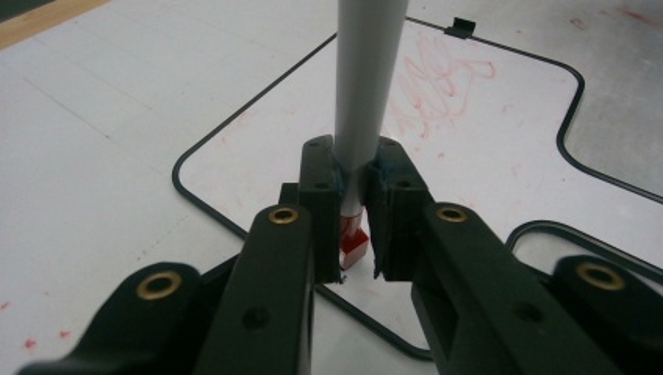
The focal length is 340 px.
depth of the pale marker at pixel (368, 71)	0.076 meters
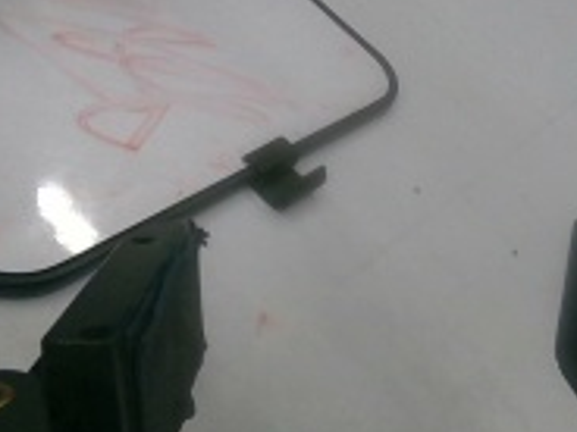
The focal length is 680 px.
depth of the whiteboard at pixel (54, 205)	0.164 meters
